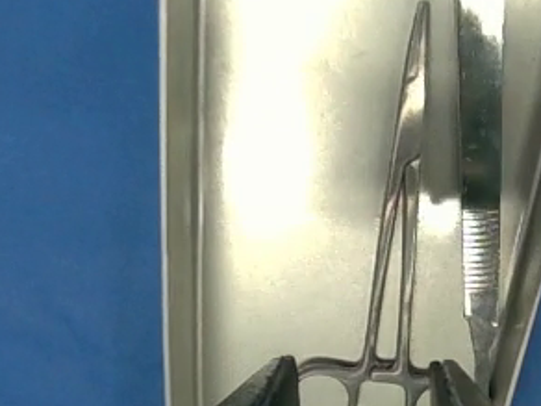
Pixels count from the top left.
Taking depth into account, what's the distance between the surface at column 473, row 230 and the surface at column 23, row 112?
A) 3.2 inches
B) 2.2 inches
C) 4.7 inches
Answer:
C)
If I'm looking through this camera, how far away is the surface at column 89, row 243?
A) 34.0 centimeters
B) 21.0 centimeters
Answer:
B)
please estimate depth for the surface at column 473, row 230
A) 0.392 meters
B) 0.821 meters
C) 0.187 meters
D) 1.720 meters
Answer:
C)
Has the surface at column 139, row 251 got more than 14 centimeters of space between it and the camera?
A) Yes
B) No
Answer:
A)
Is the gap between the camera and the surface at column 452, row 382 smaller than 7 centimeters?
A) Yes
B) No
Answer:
B)
